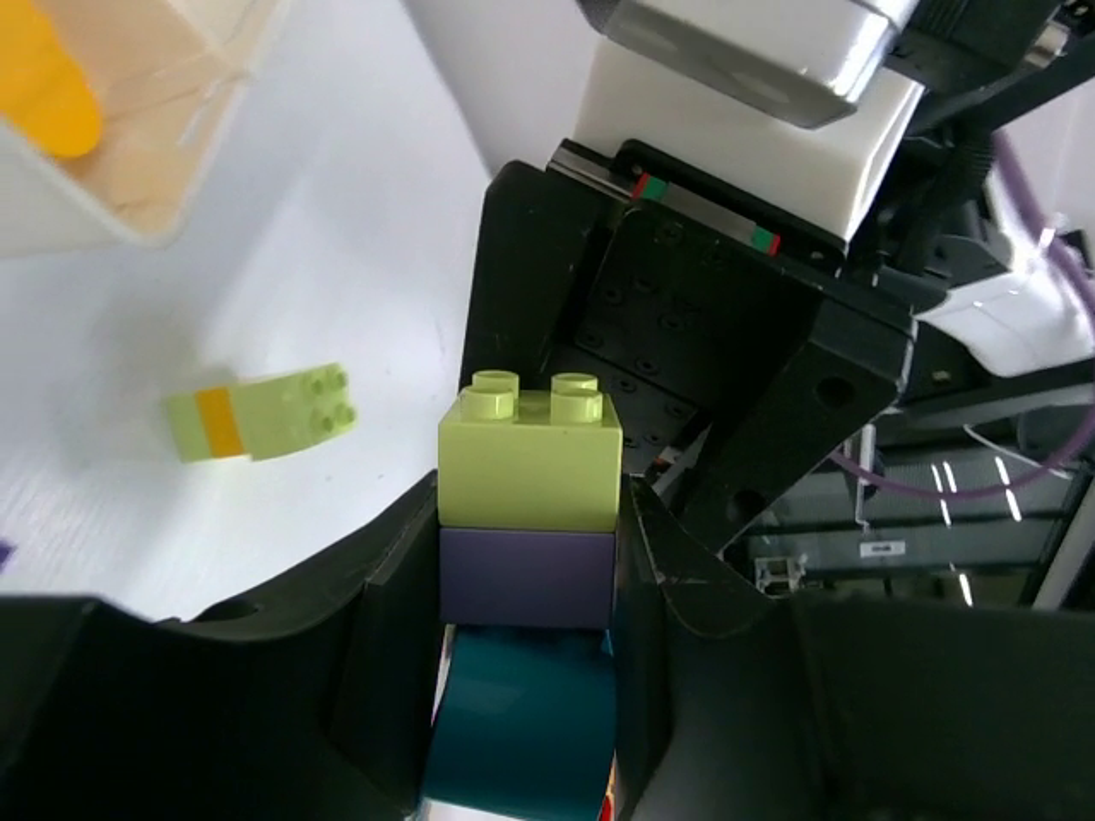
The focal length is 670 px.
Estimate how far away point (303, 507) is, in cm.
37.9
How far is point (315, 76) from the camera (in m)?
0.435
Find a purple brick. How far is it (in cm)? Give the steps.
Position in the image: (503, 577)
Edges: (524, 627), (528, 533)
Apparent size = sqrt((528 - 524)^2 + (627 - 533)^2) = 94 px
Real size ≈ 1.8 cm
Distance = focal length * real size / apparent size = 670 * 1.8 / 94 = 12.8 cm
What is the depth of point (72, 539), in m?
0.259
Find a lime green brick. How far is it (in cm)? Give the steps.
Position in the image: (526, 457)
Edges: (438, 447), (619, 455)
Apparent size = sqrt((619 - 438)^2 + (455 - 447)^2) = 181 px
Real size ≈ 3.2 cm
Distance = focal length * real size / apparent size = 670 * 3.2 / 181 = 11.8 cm
